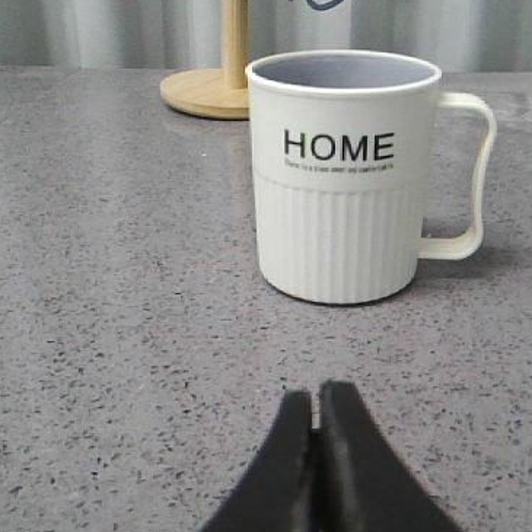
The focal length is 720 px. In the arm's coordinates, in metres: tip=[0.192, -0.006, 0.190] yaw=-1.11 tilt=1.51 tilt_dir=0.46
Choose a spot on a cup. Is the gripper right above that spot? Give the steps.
Cup: pixel (344, 177)
Where the gripper would land: below the image
Gap right in the image ≈ 0.011 m
Gap up in the image ≈ 0.182 m
Image right, in the arm's axes = (cos(yaw), sin(yaw)) = (cos(-1.11), sin(-1.11)) = (0.445, -0.896)
Image up, in the arm's axes = (-sin(yaw), cos(yaw)) = (0.896, 0.445)
Move = gap right * image right + gap up * image up = 0.011 * (0.445, -0.896) + 0.182 * (0.896, 0.445) = (0.168, 0.071) m
New position = tip + move = (0.192, -0.006) + (0.168, 0.071) = (0.360, 0.065) m
Length of the move = sqrt(0.168^2 + 0.071^2) = 0.182 m
Lined up (within 0.02 m)? 0.182 >= 0.02, so no
